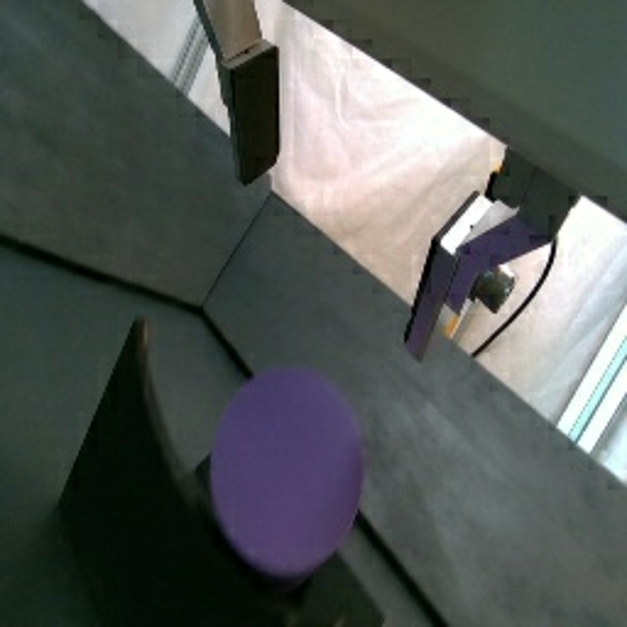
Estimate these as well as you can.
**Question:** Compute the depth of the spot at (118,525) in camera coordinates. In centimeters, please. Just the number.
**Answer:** 14.9

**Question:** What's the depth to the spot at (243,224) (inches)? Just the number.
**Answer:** 21.6

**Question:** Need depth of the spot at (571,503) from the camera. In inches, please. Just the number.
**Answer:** 13.3

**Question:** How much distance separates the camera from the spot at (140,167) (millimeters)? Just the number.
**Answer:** 411

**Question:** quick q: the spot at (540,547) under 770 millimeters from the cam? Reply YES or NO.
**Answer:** YES

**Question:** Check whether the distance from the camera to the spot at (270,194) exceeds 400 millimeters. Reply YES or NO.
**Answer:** YES

